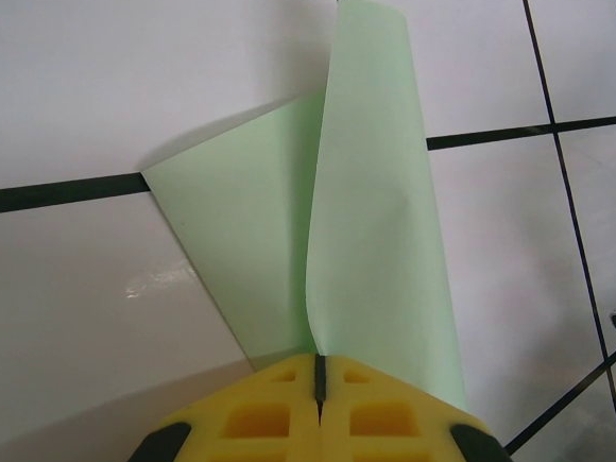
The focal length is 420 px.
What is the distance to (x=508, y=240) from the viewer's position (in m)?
0.14

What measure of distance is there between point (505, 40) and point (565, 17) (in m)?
0.06

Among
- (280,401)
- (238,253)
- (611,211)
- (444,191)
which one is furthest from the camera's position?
(611,211)

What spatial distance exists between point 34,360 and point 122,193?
32mm

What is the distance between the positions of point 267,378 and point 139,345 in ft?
0.08

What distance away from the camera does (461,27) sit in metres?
0.14

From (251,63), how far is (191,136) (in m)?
0.02

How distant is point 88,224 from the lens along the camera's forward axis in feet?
0.25

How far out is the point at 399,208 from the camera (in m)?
0.10

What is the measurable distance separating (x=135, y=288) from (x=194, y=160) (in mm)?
29

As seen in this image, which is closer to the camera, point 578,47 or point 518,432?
point 518,432

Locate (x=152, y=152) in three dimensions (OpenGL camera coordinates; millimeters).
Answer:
(-31, 16, -85)

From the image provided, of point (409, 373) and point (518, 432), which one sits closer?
point (409, 373)

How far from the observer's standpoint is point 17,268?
0.234 feet

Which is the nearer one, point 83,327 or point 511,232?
point 83,327

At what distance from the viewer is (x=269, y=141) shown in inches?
3.90

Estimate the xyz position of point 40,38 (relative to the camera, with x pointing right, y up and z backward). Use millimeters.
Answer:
(-49, 35, -76)

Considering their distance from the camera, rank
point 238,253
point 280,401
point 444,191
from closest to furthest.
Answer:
point 280,401, point 238,253, point 444,191

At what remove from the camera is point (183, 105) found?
8.9 cm

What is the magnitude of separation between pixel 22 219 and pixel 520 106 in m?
0.16

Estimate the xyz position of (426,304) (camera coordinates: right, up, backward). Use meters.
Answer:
(0.028, -0.017, -0.098)

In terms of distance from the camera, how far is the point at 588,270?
0.17m

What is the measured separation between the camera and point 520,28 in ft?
0.54
